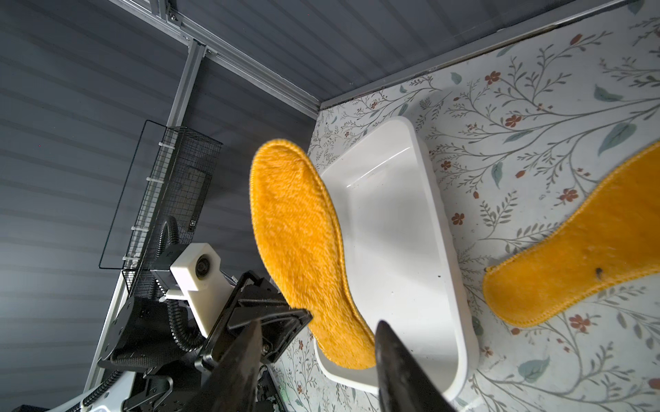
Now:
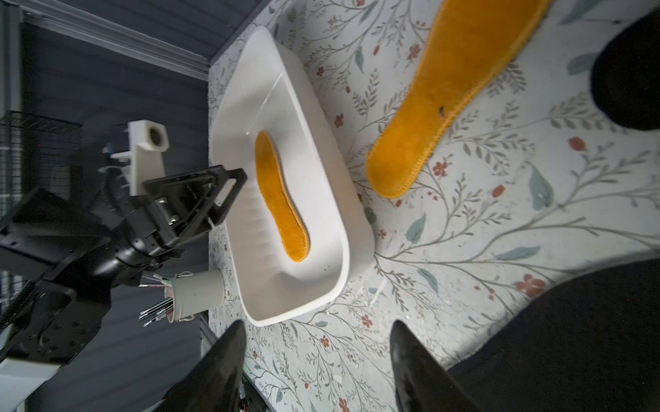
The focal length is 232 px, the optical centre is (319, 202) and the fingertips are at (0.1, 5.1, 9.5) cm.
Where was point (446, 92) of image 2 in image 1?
[608, 257]
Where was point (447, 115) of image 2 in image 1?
[604, 279]
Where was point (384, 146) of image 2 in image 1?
[512, 271]
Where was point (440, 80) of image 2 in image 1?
[601, 241]
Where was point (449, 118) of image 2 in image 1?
[606, 283]
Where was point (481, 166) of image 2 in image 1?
[638, 346]
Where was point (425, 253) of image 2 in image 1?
[540, 399]
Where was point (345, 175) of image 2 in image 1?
[459, 276]
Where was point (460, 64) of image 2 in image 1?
[633, 236]
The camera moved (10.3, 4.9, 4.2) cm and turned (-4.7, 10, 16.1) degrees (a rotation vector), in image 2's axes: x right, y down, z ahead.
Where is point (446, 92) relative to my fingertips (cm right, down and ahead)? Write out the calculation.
Same point in image 1: (608, 257)
Lens distortion: small
Without the rotation = (608, 257) rotated by (4.7, -10, -16.1) degrees = (523, 167)
Shift in x = 523 − 446 = 77 px
Pixels from centre = 523 − 319 = 204 px
Depth = (focal length × move right − pixels from centre × move ahead) ÷ shift = (232 × 10.3 − 204 × 4.2) ÷ 77 = (2389.6 − 856.8) ÷ 77 = 1532.8 ÷ 77 = 19.9 cm
Right of the camera ≈ 10.9 cm
Down from the camera ≈ -8.8 cm
Offset = (right, down, depth) − fingertips = (10.9, -8.8, 19.9) − (0.1, 5.1, 9.5) = (10.8, -13.9, 10.4) cm
Between the fingers? no
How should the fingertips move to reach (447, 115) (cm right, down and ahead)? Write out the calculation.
Same point in image 1: (604, 279)
Lens distortion: small
Without the rotation = (604, 279) rotated by (4.7, -10, -16.1) degrees = (523, 186)
Shift in x = 523 − 447 = 76 px
Pixels from centre = 523 − 319 = 204 px
Depth = (focal length × move right − pixels from centre × move ahead) ÷ shift = (232 × 10.3 − 204 × 4.2) ÷ 76 = (2389.6 − 856.8) ÷ 76 = 1532.8 ÷ 76 = 20.2 cm
Right of the camera ≈ 11.2 cm
Down from the camera ≈ -7.0 cm
Offset = (right, down, depth) − fingertips = (11.2, -7.0, 20.2) − (0.1, 5.1, 9.5) = (11.1, -12.1, 10.7) cm
Between the fingers? no
